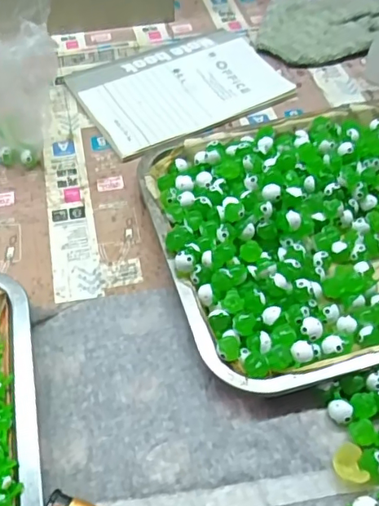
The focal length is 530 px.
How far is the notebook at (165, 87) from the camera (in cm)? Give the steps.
Opposite edges: (63, 78), (295, 92)
Physical size ≈ 23.7 cm
Size in pixels = √((295 − 63)² + (92 − 78)²) = 232 px
Distance = focal length × physical size ÷ size in pixels = 530 × 23.7 ÷ 232 = 54.1 cm
